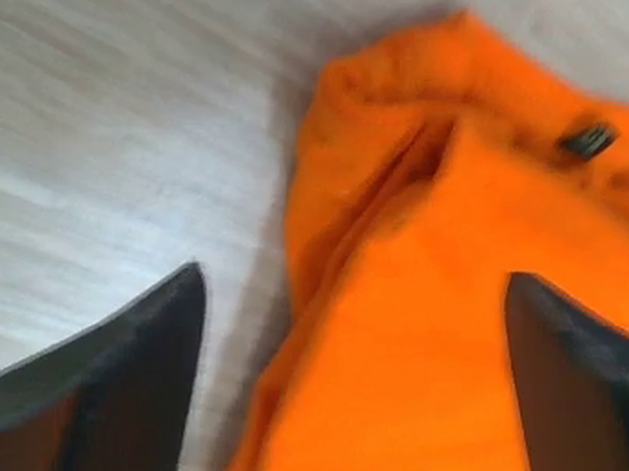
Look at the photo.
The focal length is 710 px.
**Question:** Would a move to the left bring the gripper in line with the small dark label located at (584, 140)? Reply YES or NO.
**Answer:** NO.

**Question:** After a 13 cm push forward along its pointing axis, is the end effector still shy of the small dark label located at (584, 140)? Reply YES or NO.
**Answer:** NO.

